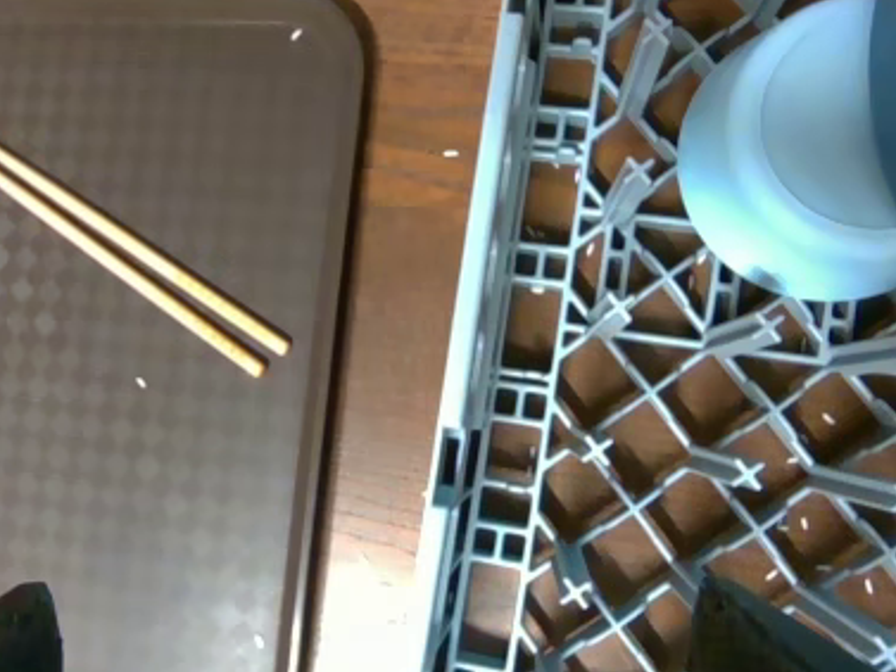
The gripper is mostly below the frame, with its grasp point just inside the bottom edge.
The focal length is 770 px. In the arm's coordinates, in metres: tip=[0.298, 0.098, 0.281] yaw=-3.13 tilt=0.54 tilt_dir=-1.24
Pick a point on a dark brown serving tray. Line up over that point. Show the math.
Dark brown serving tray: pixel (84, 461)
Where the gripper would land: (490, 486)
Offset right in the image ≈ -0.219 m
Offset up in the image ≈ 0.008 m
Image right, in the arm's axes = (cos(yaw), sin(yaw)) = (cos(-3.13), sin(-3.13)) = (-1.000, -0.012)
Image up, in the arm's axes = (-sin(yaw), cos(yaw)) = (0.012, -1.000)
Move = offset right · image right + offset up · image up = -0.219 · (-1.000, -0.012) + 0.008 · (0.012, -1.000) = (0.219, -0.005) m
Goal = tip + move = (0.298, 0.098) + (0.219, -0.005) = (0.517, 0.093) m
Length of the move = √(0.219² + (-0.005)²) = 0.219 m
Lined up before moving (within 0.02 m)? 0.219 ≥ 0.02, so no
